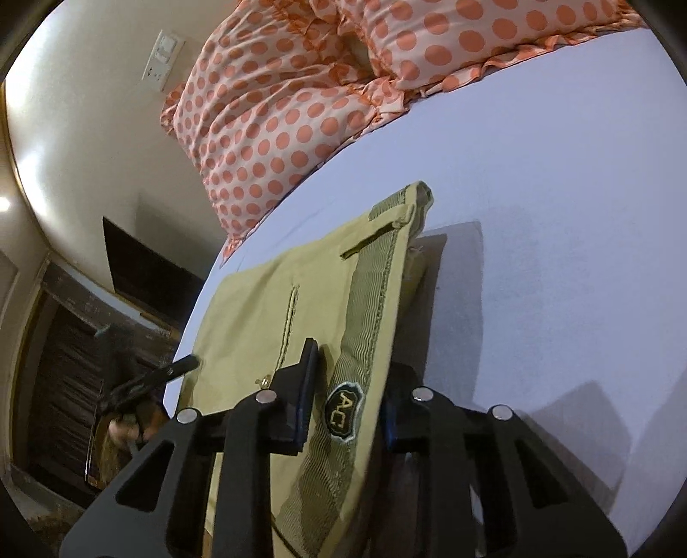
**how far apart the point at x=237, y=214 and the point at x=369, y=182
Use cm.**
34

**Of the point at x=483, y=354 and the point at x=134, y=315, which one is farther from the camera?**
point at x=134, y=315

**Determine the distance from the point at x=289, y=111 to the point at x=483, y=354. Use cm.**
43

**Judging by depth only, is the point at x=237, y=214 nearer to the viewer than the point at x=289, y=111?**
no

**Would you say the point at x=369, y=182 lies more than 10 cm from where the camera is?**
yes

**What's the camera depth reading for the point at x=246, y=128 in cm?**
39

